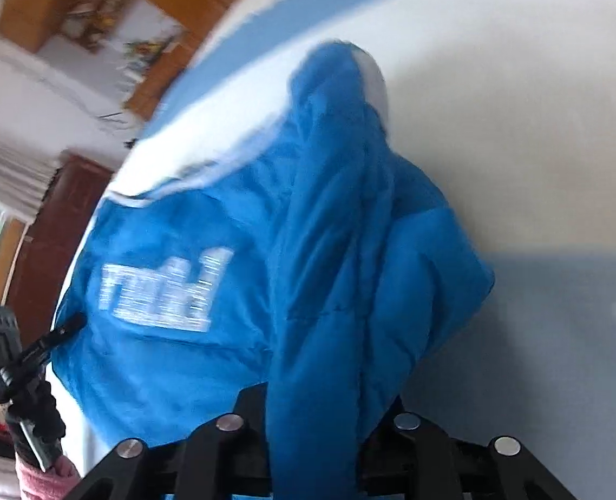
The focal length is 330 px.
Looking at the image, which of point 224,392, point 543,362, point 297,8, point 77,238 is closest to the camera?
point 543,362

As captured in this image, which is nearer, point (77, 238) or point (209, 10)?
point (209, 10)

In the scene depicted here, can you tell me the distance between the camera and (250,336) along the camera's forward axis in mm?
174

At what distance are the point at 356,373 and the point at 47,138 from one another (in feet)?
10.082

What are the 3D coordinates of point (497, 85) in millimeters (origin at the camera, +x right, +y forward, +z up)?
(118, 167, 107)

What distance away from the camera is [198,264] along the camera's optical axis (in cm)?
22.9

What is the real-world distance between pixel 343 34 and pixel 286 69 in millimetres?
82

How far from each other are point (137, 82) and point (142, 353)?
10.125ft

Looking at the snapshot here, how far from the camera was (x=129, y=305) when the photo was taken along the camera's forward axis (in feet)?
0.872

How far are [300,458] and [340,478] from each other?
0.011 metres

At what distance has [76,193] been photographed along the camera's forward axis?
2.121 meters

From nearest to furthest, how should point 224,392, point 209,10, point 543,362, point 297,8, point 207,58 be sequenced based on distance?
1. point 543,362
2. point 224,392
3. point 297,8
4. point 207,58
5. point 209,10

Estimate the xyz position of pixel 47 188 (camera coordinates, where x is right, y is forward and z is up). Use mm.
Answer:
(-1985, 1930, 507)

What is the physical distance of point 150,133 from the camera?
697 millimetres

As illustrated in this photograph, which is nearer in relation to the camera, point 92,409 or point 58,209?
point 92,409

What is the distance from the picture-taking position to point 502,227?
0.137m

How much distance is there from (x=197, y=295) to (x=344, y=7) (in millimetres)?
404

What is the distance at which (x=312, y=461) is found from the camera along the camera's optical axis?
0.069 m

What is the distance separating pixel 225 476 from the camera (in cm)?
6.1

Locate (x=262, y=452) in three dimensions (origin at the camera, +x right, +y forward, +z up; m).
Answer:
(-0.012, 0.072, -0.051)

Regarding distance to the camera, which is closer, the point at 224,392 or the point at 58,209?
the point at 224,392

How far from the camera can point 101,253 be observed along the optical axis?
366mm

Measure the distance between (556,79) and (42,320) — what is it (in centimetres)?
273.6
